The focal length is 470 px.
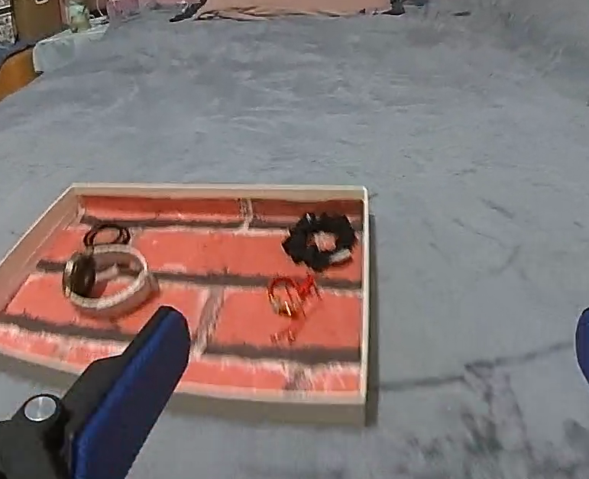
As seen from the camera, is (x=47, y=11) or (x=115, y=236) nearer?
(x=115, y=236)

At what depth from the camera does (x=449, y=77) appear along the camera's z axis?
0.809 m

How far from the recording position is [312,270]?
0.405 meters

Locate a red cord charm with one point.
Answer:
(292, 292)

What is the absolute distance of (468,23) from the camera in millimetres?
1205

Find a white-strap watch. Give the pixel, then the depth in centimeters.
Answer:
(108, 279), 41.3 centimeters

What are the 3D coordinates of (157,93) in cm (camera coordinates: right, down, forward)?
(-26.4, -26.3, 83.4)

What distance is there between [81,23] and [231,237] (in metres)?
1.882

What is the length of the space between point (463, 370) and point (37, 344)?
333 mm

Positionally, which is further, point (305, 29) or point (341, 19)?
point (341, 19)

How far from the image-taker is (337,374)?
1.023ft

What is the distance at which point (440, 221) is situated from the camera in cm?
45.0

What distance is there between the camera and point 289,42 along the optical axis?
1.085 meters

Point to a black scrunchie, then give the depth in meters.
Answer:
(319, 243), 0.433 meters

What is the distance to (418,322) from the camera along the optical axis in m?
0.349

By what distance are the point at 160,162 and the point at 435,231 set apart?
361 mm

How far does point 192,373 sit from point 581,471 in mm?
261

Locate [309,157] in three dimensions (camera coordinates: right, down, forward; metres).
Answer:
(0.017, -0.100, 0.577)

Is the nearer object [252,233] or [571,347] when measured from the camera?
[571,347]

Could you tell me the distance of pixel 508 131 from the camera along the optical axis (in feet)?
1.988
